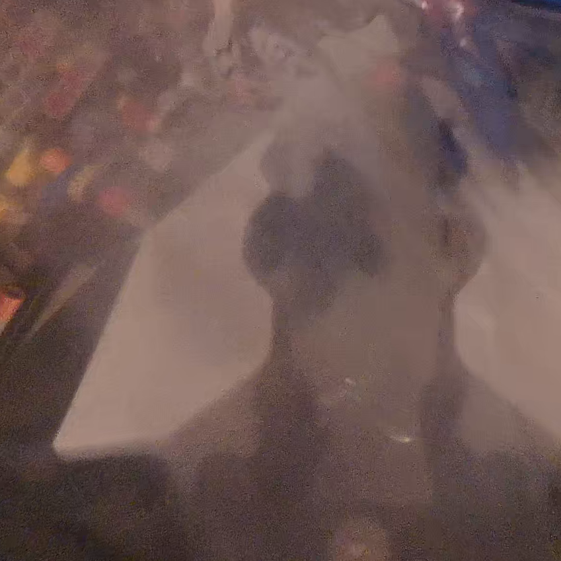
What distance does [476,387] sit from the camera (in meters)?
0.070

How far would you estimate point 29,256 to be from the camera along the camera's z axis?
0.193 meters

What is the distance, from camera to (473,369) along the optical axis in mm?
71

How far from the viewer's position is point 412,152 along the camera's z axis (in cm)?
15.6

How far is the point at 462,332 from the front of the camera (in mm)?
75

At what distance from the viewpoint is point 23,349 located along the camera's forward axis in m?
0.083

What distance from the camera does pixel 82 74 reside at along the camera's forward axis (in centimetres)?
15.5

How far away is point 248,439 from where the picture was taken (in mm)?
76
